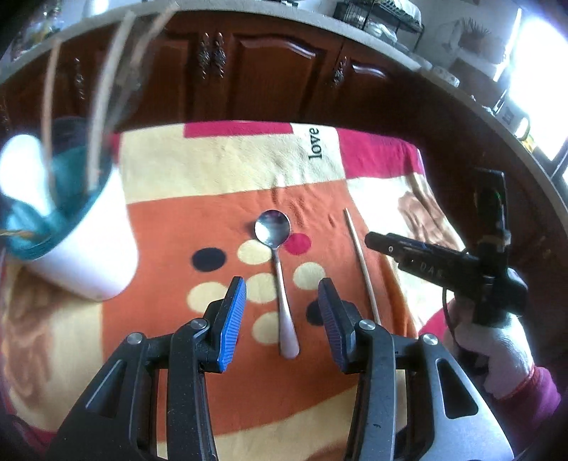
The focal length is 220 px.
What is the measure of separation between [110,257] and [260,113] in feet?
2.224

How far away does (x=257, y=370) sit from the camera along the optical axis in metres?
0.164

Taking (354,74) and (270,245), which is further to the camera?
(354,74)

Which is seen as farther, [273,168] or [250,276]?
[273,168]

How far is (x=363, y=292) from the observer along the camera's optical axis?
0.234m

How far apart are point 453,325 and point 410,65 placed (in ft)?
3.060

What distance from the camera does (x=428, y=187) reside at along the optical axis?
407 mm

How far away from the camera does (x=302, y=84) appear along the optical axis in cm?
60.5

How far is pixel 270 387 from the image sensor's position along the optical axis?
156 millimetres

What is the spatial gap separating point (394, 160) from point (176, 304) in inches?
17.54

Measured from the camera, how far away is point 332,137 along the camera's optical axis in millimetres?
334

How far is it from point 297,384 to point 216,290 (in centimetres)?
11.8

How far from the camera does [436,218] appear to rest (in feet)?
1.164

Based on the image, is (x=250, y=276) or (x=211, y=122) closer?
(x=250, y=276)

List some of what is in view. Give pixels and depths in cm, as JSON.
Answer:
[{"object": "metal spoon", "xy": [278, 280], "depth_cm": 22.0}, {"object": "blanket", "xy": [227, 160], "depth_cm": 27.7}]

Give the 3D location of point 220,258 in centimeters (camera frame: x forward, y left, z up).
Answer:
(22.1, 6.3, -2.7)

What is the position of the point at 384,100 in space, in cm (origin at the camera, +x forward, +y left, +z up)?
(71.9, -43.7, 55.2)

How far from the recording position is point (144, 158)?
234 millimetres
